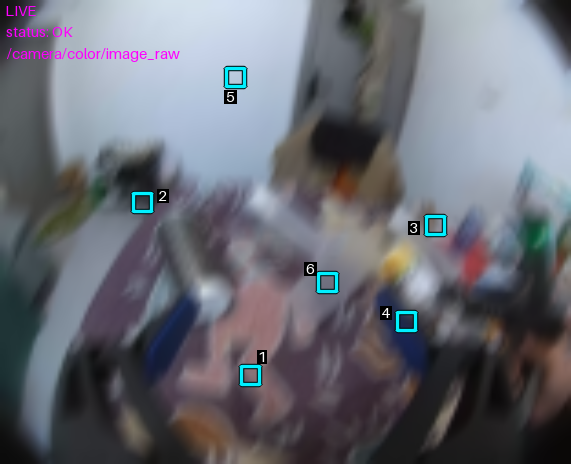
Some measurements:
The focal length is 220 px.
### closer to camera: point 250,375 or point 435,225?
point 250,375

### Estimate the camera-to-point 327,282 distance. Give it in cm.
26.6 centimetres

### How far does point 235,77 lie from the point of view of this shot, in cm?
127.3 centimetres

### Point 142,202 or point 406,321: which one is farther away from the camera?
point 142,202

